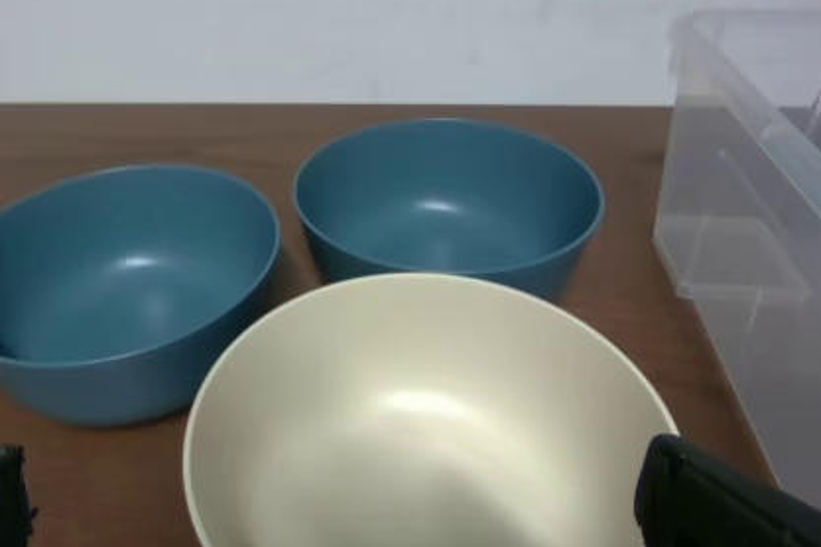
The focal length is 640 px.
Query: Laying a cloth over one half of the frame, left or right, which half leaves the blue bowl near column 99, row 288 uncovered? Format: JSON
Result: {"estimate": "right"}
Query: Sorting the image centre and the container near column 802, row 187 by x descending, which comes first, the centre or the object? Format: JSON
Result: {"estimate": "the object"}
